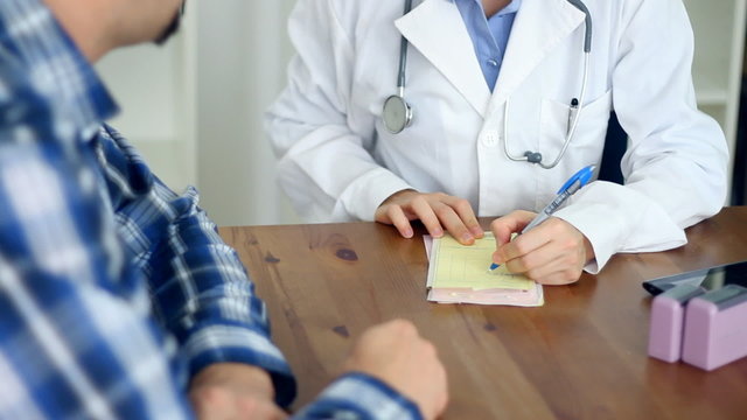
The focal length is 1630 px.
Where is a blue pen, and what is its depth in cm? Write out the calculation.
Position in the image: (559, 200)
Edges: (489, 268), (593, 165)
Size in pixels = √((593 - 489)² + (268 - 165)²) = 146 px
Physical size ≈ 14.1 cm
Distance = focal length · physical size / size in pixels = 1630 · 14.1 / 146 = 157.4 cm
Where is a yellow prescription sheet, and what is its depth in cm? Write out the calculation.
Position in the image: (469, 266)
Edges: (431, 257), (533, 282)
Size in pixels = √((533 - 431)² + (282 - 257)²) = 105 px
Physical size ≈ 9.6 cm
Distance = focal length · physical size / size in pixels = 1630 · 9.6 / 105 = 149.0 cm
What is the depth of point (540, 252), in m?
1.453
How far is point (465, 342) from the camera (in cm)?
132.4
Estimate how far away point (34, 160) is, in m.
0.984
